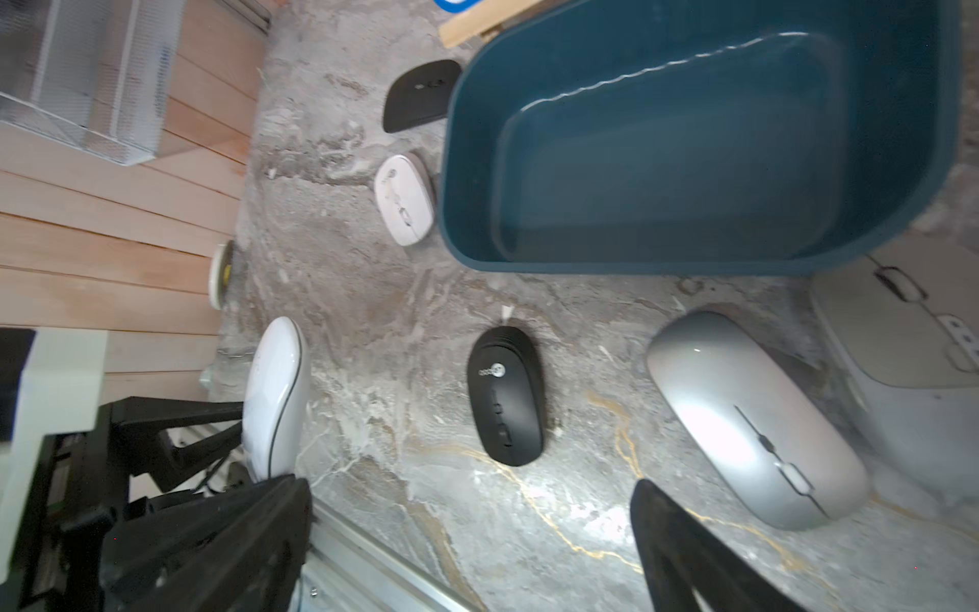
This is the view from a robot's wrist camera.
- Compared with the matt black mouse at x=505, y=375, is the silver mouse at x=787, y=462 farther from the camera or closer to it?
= closer
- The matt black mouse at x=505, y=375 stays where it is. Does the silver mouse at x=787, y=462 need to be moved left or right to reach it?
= left
